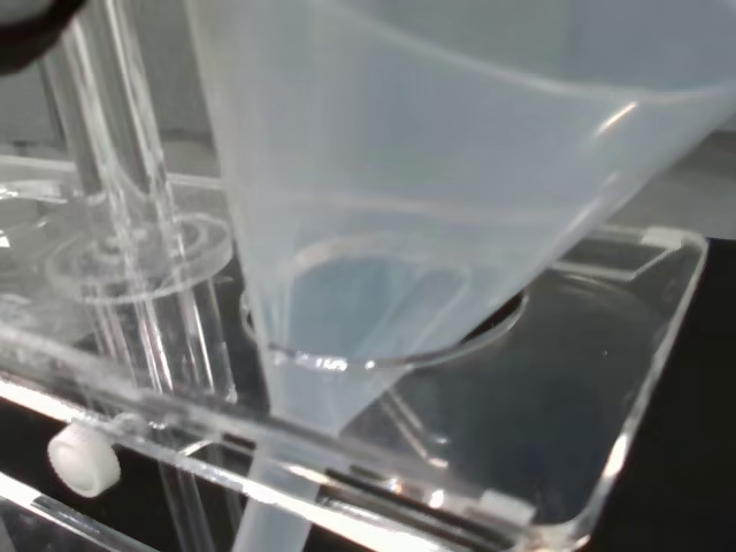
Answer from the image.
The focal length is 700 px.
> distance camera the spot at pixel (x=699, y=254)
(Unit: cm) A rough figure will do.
53
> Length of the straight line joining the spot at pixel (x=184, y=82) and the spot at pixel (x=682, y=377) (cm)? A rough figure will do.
107
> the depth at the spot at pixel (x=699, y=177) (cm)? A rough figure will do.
101
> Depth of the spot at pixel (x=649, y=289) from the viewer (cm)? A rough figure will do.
49
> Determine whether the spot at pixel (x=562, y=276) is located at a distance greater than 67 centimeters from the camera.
No.
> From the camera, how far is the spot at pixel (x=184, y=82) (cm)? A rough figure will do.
125
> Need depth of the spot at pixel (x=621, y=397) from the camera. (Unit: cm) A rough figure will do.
39
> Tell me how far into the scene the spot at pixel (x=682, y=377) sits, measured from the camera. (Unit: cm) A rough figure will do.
40
